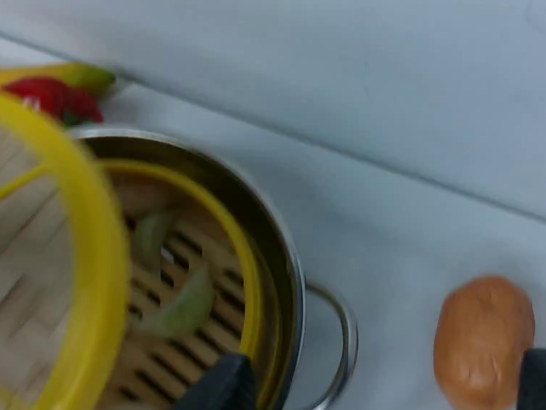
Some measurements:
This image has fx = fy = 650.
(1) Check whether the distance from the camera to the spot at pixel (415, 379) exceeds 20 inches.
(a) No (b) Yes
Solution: (a) No
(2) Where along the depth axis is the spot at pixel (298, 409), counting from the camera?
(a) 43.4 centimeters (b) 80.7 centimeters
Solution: (a) 43.4 centimeters
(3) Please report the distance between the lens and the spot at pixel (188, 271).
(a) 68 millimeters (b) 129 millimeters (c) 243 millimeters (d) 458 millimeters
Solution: (d) 458 millimeters
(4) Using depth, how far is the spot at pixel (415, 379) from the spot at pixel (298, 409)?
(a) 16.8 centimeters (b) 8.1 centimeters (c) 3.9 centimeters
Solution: (b) 8.1 centimeters
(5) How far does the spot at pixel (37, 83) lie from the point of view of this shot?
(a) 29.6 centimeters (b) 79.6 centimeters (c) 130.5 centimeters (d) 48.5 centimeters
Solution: (d) 48.5 centimeters
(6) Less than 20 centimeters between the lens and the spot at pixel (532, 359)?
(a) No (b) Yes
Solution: (b) Yes
